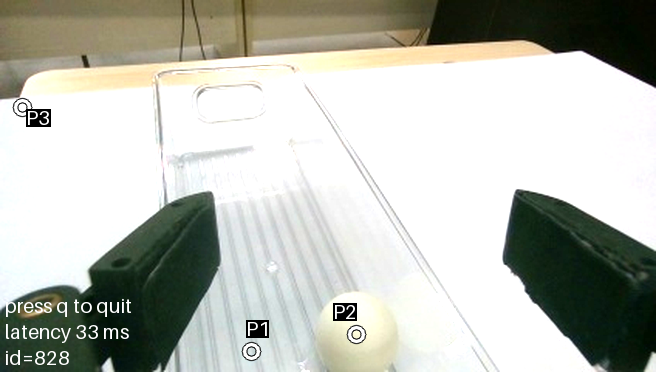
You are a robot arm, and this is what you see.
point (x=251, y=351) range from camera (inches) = 7.1
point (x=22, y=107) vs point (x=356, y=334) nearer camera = point (x=356, y=334)
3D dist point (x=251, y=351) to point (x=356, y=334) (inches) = 2.7
